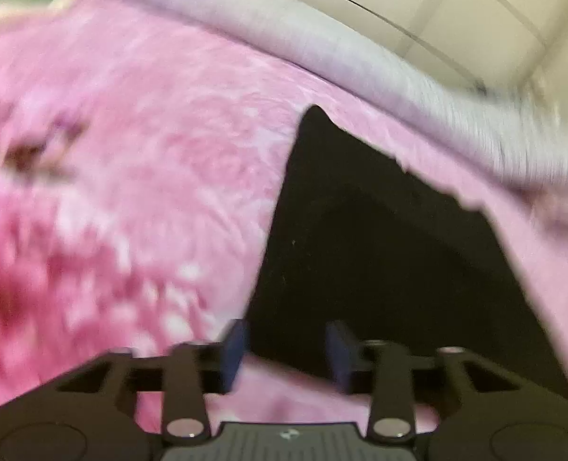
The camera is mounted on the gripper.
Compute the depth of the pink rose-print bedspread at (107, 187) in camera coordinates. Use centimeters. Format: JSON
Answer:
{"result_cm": 23.1}
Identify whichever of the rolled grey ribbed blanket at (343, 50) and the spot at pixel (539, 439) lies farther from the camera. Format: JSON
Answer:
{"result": "rolled grey ribbed blanket at (343, 50)"}
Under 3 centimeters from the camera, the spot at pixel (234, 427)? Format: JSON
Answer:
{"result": false}
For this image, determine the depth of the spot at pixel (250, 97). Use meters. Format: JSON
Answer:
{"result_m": 0.512}
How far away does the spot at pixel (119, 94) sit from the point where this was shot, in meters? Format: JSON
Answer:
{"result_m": 0.344}
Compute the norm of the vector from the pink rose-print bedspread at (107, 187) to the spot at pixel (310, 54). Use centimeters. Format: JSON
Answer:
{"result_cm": 67.3}
